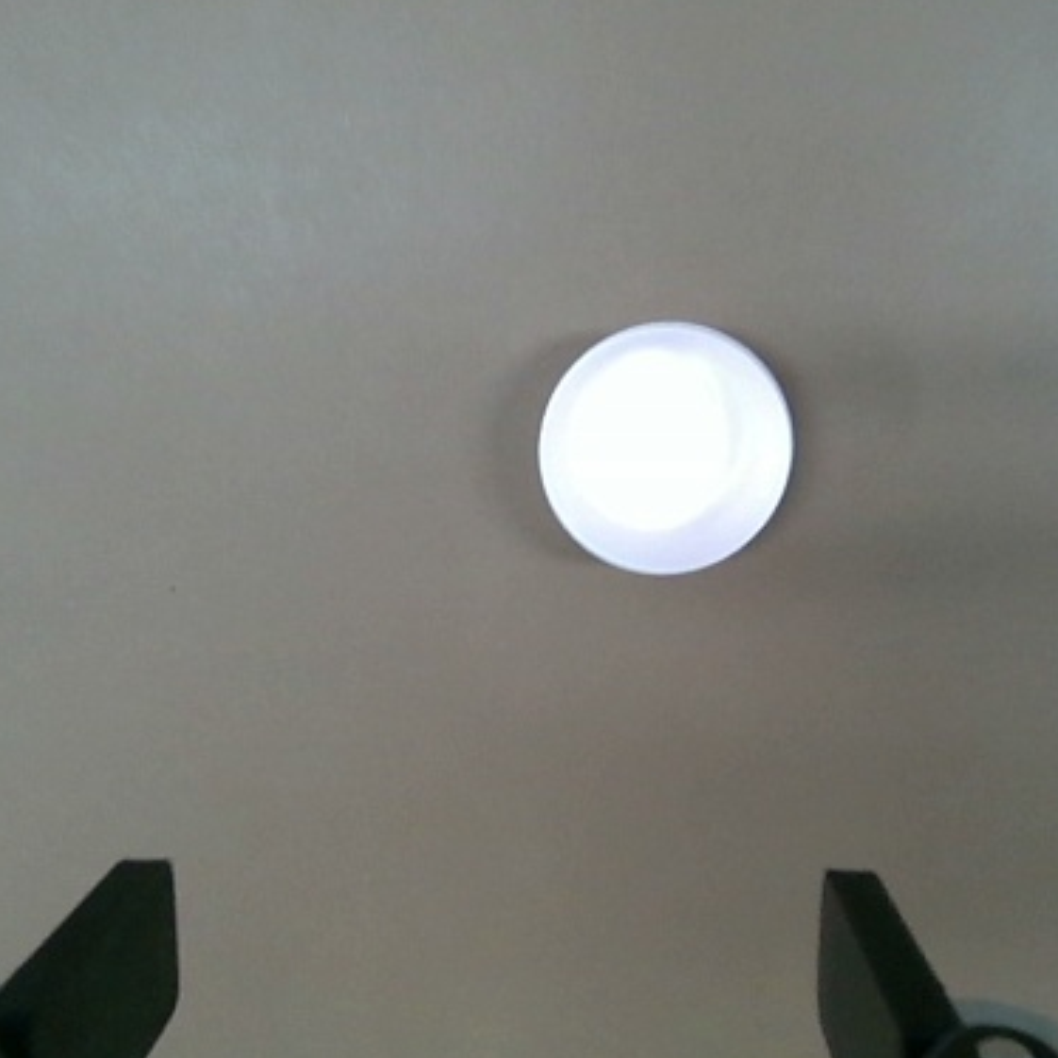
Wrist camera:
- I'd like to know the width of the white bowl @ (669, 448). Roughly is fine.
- The white bowl @ (669, 448): about 5 in.
